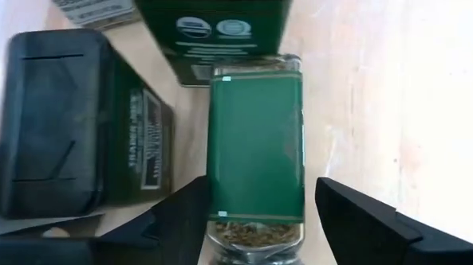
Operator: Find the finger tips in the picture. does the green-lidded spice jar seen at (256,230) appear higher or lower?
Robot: lower
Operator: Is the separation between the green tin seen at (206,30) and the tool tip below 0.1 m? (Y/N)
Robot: Y
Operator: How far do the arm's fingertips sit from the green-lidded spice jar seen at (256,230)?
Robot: 0.6 in
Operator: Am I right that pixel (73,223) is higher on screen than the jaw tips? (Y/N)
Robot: N
